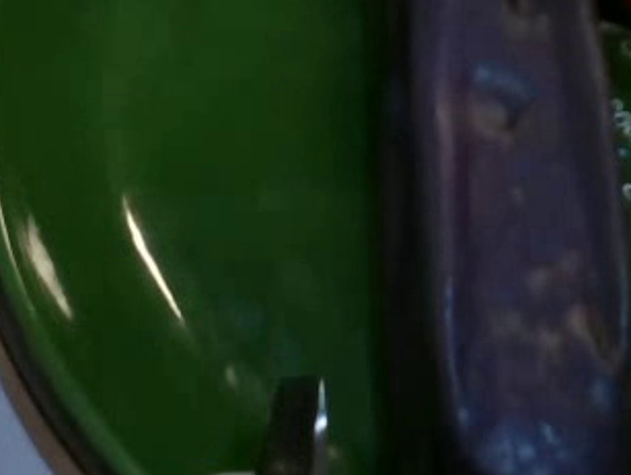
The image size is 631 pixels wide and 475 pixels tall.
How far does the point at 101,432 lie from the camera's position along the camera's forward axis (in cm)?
20.8

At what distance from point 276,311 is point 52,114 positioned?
5.6 centimetres

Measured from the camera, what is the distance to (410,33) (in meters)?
0.223

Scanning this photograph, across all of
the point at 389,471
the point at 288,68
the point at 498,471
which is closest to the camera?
the point at 498,471

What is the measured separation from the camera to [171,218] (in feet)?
0.800

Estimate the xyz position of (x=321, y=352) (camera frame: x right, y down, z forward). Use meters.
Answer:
(0.001, 0.022, 0.240)

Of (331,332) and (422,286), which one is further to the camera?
(331,332)

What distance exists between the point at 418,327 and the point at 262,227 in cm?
4.8

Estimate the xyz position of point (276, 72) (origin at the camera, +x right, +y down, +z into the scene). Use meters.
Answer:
(-0.008, -0.034, 0.255)

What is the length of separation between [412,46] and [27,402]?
0.325 feet

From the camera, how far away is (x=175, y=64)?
25.2cm

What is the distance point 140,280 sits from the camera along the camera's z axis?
0.771ft

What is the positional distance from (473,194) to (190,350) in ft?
0.206

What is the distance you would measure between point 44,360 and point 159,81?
67 millimetres

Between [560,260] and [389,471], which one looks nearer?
[560,260]

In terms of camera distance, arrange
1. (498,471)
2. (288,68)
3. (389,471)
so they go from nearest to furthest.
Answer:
1. (498,471)
2. (389,471)
3. (288,68)

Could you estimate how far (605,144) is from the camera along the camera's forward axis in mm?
214

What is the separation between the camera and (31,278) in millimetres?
217

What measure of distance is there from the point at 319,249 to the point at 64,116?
0.055 m

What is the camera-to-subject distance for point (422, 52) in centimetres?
21.9

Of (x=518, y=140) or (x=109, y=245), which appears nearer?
(x=518, y=140)

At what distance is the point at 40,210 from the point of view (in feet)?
0.736

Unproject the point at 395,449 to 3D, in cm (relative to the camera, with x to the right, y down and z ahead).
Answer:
(1.5, 3.9, 22.8)
